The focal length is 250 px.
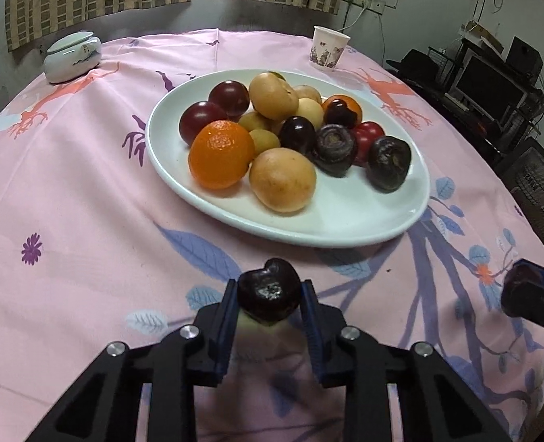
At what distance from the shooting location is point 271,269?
11.8cm

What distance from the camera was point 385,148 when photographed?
0.186 meters

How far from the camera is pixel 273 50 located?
43.5cm

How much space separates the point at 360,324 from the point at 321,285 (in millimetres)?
36

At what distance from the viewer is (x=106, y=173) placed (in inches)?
6.56

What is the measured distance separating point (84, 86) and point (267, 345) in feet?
1.449

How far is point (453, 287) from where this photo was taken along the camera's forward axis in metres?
0.161

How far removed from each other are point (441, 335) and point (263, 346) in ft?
0.426

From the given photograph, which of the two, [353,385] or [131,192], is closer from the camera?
[353,385]

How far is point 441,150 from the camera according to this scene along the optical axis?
0.285 meters

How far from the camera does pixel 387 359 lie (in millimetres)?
68

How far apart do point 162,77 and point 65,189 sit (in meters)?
0.222

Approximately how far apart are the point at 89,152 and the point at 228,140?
0.150 m

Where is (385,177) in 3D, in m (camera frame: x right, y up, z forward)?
(0.094, 0.036, 0.190)

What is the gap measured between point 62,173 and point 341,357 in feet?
0.828

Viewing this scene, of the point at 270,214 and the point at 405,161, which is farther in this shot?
the point at 405,161

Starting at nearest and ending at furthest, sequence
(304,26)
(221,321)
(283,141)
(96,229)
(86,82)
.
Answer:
(221,321), (96,229), (283,141), (86,82), (304,26)

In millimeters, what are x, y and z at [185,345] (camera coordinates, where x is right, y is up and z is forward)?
(-28, -41, 71)

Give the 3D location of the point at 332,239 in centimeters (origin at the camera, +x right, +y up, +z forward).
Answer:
(3.1, -1.0, 12.6)

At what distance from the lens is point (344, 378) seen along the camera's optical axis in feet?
0.213

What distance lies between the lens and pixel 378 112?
10.10 inches

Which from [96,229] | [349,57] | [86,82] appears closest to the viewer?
[96,229]

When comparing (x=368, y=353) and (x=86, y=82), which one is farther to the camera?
(x=86, y=82)
